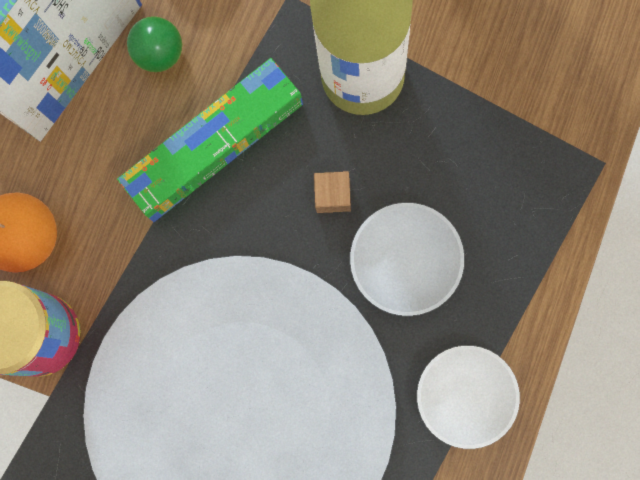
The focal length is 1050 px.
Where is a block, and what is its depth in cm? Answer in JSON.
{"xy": [332, 192], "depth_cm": 91.6}
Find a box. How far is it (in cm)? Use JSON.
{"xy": [211, 140], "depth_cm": 92.0}
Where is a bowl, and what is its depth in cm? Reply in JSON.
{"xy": [468, 397], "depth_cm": 91.1}
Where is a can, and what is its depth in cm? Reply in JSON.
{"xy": [35, 331], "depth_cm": 83.0}
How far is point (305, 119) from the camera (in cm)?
95.8
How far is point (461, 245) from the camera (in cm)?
90.6
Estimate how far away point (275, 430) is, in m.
0.91
